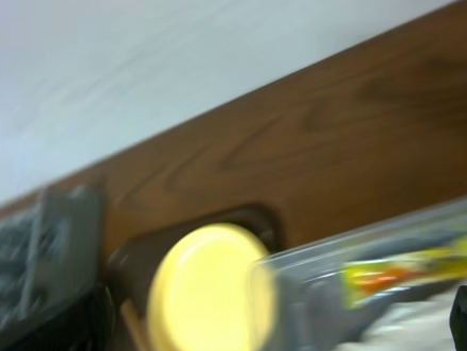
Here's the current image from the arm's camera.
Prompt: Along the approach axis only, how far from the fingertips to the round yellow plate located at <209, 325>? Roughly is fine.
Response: 25 centimetres

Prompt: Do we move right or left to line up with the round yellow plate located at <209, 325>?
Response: left

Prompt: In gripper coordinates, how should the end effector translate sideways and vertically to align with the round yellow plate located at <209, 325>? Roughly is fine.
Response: left: 9 centimetres; down: 26 centimetres

